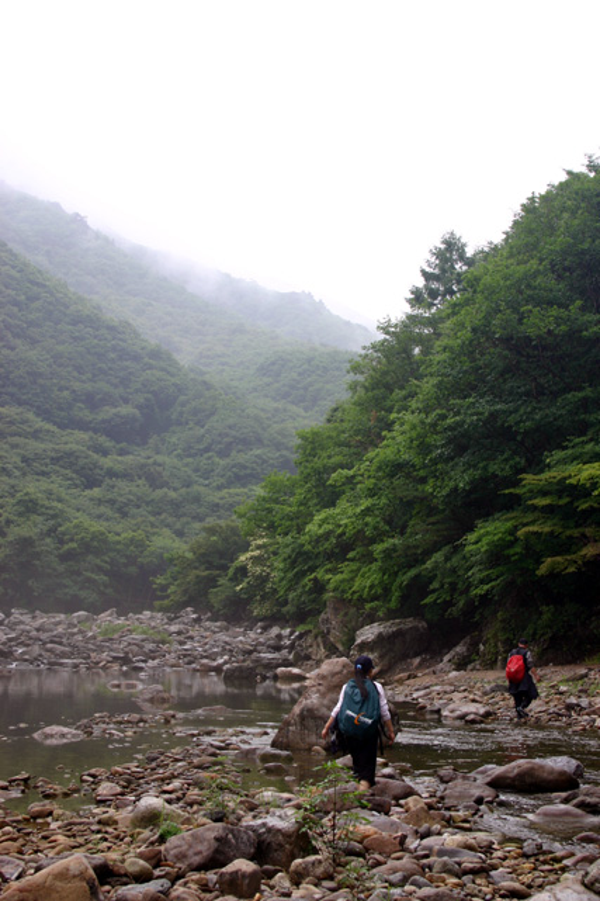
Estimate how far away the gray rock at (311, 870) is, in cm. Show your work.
Opposite edges: (288, 873), (334, 865)
Actual size: about 35.8 cm
Size in pixels = sqrt((334 - 288)^2 + (873 - 865)^2) = 47 px
Focal length: about 690 px
Distance = focal length * actual size / size in pixels = 690 * 35.8 / 47 = 525.6 cm
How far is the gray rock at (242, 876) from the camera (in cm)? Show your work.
Opposite edges: (216, 879), (262, 878)
Actual size: about 33.1 cm
Size in pixels = sqrt((262 - 216)^2 + (879 - 878)^2) = 46 px
Distance = focal length * actual size / size in pixels = 690 * 33.1 / 46 = 496.5 cm
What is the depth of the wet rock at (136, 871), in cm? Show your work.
Opposite edges: (124, 870), (153, 870)
Actual size: about 22.1 cm
Size in pixels = 153 - 124 = 29 px
Distance = focal length * actual size / size in pixels = 690 * 22.1 / 29 = 525.8 cm
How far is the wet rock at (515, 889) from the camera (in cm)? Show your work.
Opposite edges: (497, 885), (530, 894)
Actual size: about 24.5 cm
Size in pixels = sqrt((530 - 497)^2 + (894 - 885)^2) = 34 px
Distance = focal length * actual size / size in pixels = 690 * 24.5 / 34 = 497.2 cm
